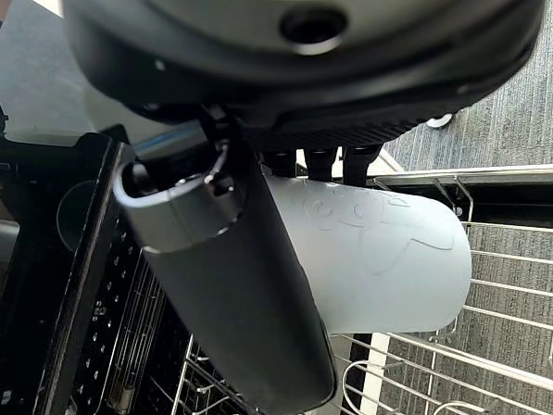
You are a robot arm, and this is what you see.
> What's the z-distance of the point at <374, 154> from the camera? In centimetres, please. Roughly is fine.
That's 13 cm.
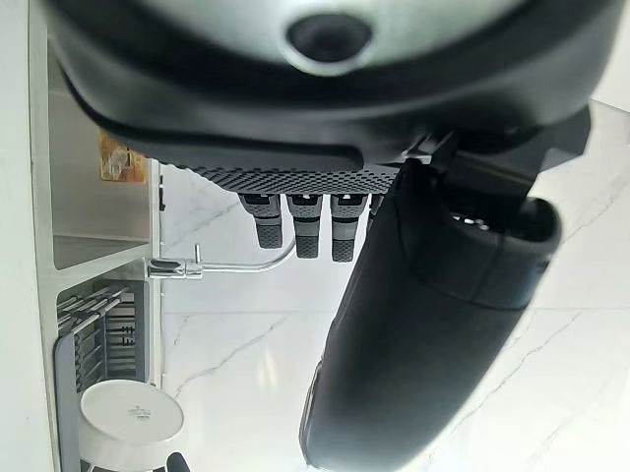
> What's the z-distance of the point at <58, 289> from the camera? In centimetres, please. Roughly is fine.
That's 26 cm.
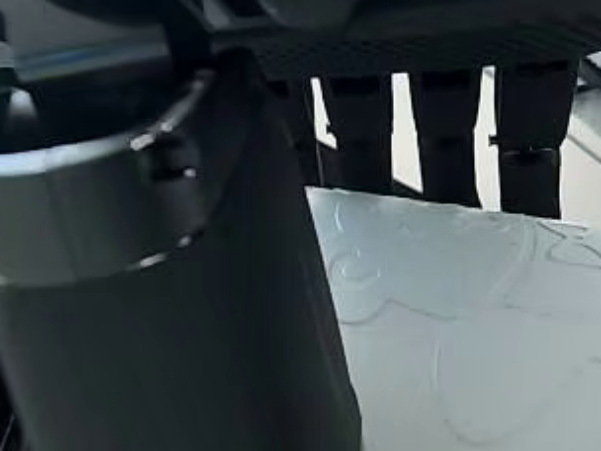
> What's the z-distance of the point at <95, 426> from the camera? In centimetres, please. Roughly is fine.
That's 7 cm.
